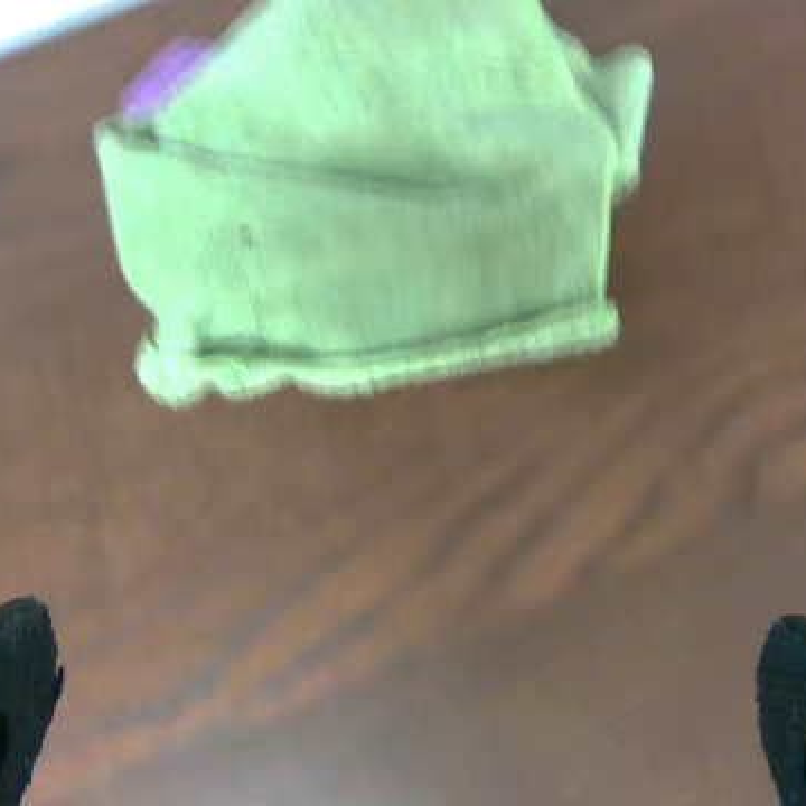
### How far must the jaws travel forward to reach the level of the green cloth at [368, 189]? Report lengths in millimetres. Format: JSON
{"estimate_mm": 191}

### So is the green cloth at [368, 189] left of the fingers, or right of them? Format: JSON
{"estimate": "left"}

